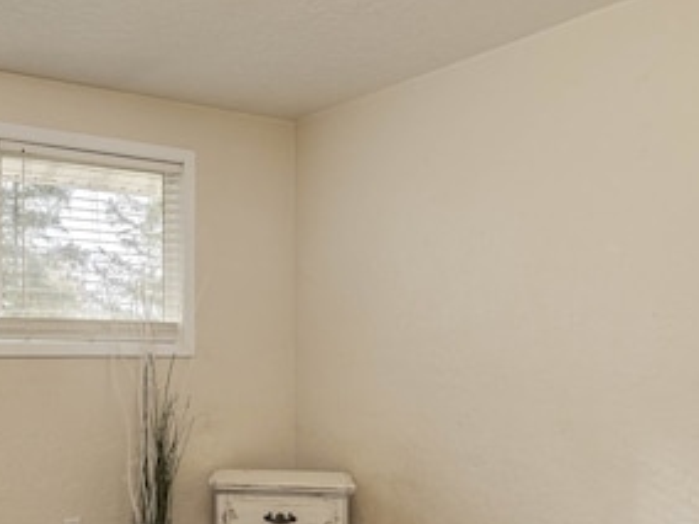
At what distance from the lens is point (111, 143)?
386 centimetres

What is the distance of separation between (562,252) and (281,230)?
1581 millimetres

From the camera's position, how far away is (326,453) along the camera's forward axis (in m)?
4.25

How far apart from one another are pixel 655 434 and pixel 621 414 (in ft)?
0.44

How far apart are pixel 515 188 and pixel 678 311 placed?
80cm

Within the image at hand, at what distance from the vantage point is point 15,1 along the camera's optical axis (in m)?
2.83

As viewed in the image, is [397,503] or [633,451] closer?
[633,451]

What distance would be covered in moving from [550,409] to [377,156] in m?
1.43

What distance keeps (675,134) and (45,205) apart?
2.47 m

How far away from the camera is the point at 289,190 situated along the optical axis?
4.52 m

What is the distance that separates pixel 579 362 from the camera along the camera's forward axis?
3.27 m

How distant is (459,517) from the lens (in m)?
3.61

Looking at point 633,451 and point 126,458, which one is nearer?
point 633,451

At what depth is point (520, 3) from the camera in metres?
3.17

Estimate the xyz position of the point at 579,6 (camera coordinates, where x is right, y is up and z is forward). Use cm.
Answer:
(76, 88, 324)

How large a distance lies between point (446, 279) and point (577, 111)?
0.84 metres

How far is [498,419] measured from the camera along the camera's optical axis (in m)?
3.51

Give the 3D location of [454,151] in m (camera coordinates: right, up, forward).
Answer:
(0.41, 0.46, 3.76)

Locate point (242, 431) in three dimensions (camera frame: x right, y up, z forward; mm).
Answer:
(-539, -855, 4212)

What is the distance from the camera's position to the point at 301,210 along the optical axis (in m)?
4.49
